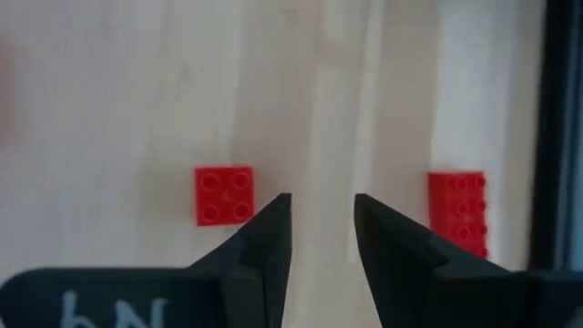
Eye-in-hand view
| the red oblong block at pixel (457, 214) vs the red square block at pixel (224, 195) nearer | the red square block |
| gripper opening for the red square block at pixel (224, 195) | 30 millimetres |
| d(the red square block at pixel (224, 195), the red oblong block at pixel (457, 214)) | 153 millimetres |
